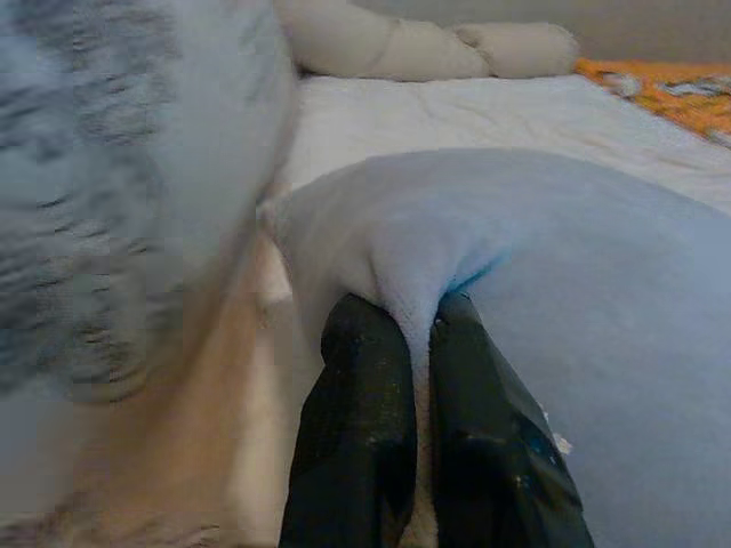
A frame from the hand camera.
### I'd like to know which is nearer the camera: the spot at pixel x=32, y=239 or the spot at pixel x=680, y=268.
the spot at pixel x=680, y=268

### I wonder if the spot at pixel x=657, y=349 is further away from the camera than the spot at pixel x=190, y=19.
no

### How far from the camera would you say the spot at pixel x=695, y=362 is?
10.5 cm

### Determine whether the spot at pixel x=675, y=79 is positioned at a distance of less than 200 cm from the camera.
yes

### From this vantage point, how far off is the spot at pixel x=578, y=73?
110.7 cm

